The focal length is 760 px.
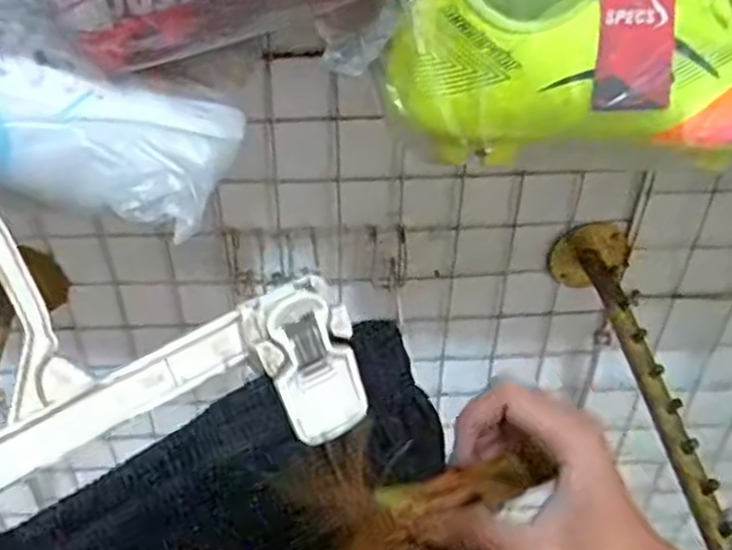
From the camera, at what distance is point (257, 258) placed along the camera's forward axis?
0.657 meters

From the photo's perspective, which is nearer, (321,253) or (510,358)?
(321,253)

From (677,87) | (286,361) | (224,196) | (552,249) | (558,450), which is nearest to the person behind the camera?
(286,361)

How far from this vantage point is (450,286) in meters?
0.698

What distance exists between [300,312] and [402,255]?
0.384 m

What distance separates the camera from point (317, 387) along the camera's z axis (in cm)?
29.2

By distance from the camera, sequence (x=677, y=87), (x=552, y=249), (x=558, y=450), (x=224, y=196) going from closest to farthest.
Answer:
1. (x=558, y=450)
2. (x=677, y=87)
3. (x=224, y=196)
4. (x=552, y=249)

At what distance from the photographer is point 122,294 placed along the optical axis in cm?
67.6

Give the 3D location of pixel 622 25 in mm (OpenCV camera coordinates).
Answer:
(119, -116, 364)

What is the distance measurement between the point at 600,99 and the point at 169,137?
213 millimetres

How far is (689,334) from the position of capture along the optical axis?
2.449ft

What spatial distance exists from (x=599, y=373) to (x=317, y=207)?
0.348 m

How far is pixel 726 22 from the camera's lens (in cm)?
38.4

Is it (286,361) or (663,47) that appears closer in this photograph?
(286,361)

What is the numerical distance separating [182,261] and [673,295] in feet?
1.466

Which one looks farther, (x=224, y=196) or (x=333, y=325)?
(x=224, y=196)

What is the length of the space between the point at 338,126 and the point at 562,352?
0.331 m

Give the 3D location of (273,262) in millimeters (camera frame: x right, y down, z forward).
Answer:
(-82, -11, 660)

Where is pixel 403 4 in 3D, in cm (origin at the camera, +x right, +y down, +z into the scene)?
(1.7, -12.5, 35.6)

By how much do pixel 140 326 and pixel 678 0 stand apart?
1.696 feet

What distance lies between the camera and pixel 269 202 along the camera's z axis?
2.052 feet

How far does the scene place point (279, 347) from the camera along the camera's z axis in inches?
11.03

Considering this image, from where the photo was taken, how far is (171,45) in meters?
0.377
